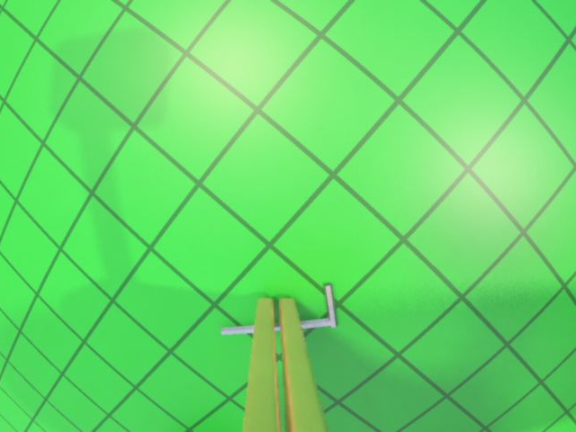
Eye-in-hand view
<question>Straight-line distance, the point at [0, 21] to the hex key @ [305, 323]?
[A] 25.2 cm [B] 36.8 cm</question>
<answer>[A] 25.2 cm</answer>
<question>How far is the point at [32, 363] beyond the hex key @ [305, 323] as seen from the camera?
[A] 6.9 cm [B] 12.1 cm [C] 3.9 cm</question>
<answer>[C] 3.9 cm</answer>
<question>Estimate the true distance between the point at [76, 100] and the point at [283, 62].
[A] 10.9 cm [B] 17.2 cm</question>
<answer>[A] 10.9 cm</answer>
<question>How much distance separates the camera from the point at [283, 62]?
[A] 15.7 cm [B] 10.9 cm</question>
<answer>[A] 15.7 cm</answer>
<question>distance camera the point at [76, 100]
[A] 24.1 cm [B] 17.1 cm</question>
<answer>[B] 17.1 cm</answer>
